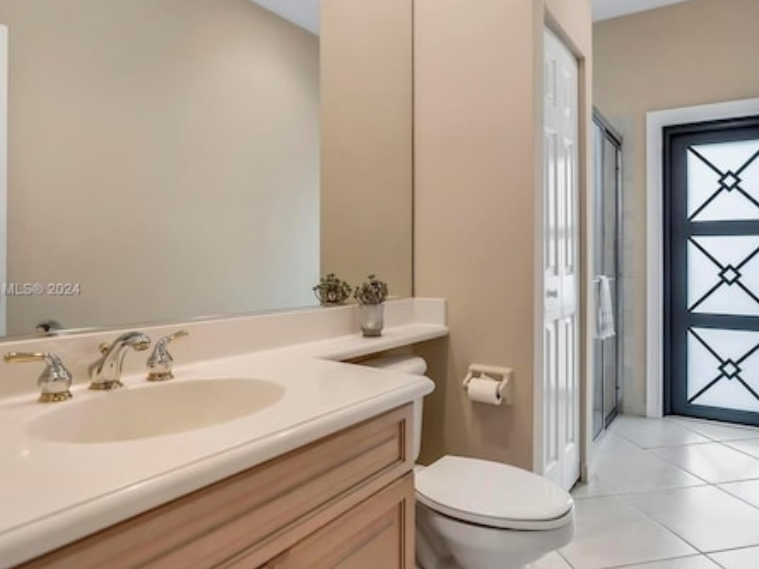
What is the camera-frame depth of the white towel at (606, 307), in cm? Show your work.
Edges: (604, 274), (604, 339)
True size across the line of sight: about 37.8 cm
Size in pixels = 339 - 274 = 65 px
Focal length: about 560 px
Distance from the camera = focal length * true size / size in pixels = 560 * 37.8 / 65 = 325.7 cm
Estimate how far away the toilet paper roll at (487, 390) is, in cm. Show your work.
Edges: (465, 385), (503, 385)
True size across the line of sight: about 13.4 cm
Size in pixels = 503 - 465 = 38 px
Distance from the camera = focal length * true size / size in pixels = 560 * 13.4 / 38 = 197.5 cm
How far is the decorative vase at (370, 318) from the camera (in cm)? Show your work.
Edges: (372, 303), (372, 337)
True size across the line of sight: about 11.3 cm
Size in pixels = 337 - 303 = 34 px
Distance from the camera = focal length * true size / size in pixels = 560 * 11.3 / 34 = 186.1 cm
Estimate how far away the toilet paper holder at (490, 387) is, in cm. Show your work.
Edges: (462, 382), (512, 382)
True size across the line of sight: about 18.2 cm
Size in pixels = 512 - 462 = 50 px
Distance from the camera = focal length * true size / size in pixels = 560 * 18.2 / 50 = 203.8 cm
